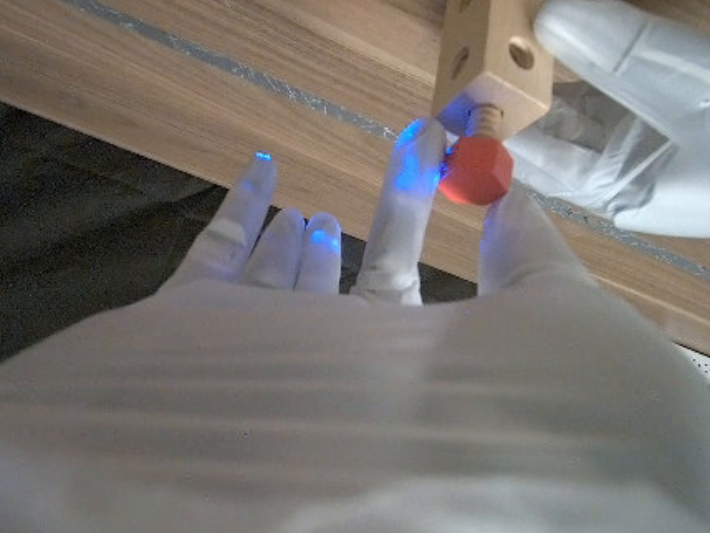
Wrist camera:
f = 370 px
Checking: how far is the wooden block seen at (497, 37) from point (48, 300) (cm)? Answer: approx. 58.2 cm
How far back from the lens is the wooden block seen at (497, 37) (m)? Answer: approx. 0.150 m
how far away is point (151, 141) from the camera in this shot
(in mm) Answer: approx. 497 mm
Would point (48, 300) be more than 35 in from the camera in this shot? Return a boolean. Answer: false
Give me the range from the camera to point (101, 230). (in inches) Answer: approx. 20.1 in
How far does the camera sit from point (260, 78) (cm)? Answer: approx. 35.2 cm
